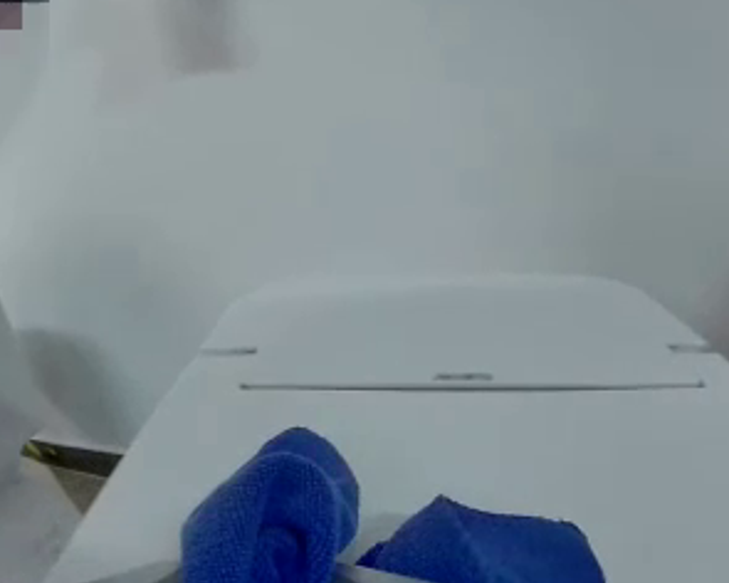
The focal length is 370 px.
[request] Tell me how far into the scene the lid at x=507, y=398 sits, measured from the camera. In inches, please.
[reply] Estimated at 8.2 inches.
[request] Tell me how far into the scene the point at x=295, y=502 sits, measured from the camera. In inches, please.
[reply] Estimated at 3.3 inches.
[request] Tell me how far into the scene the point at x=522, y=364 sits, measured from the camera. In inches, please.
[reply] Estimated at 9.5 inches.
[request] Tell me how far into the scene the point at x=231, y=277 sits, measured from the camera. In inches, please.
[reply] Estimated at 21.4 inches.
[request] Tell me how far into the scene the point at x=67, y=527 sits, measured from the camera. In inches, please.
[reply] Estimated at 19.1 inches.
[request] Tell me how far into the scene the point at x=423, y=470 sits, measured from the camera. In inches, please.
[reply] Estimated at 6.2 inches.
